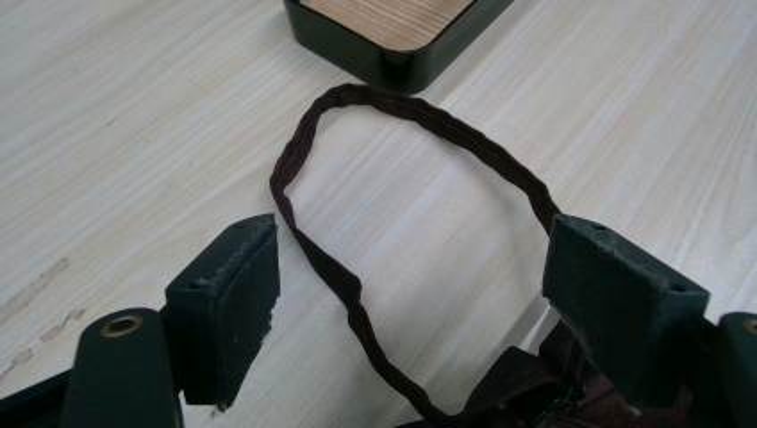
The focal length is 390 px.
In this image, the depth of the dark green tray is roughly 19.4 centimeters.
